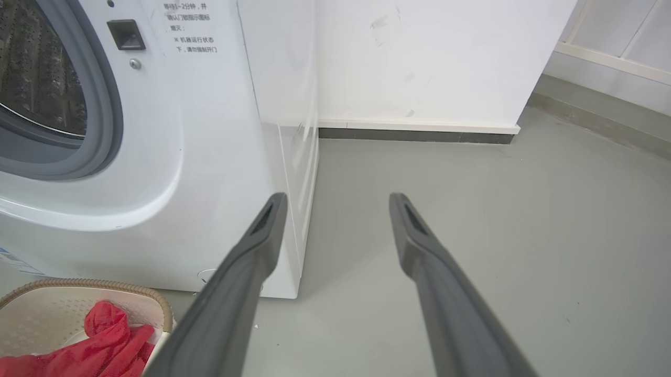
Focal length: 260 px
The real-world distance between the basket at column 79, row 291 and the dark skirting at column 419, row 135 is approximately 0.928 m.
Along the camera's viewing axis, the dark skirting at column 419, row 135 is 0.892 m out.
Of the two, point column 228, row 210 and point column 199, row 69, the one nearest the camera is point column 199, row 69.
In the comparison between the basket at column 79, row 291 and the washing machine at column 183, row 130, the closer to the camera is the washing machine.
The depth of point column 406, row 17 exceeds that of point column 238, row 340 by 0.594 m.
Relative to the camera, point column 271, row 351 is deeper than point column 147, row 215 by 0.129 m.
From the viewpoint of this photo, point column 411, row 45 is 0.703 m away.
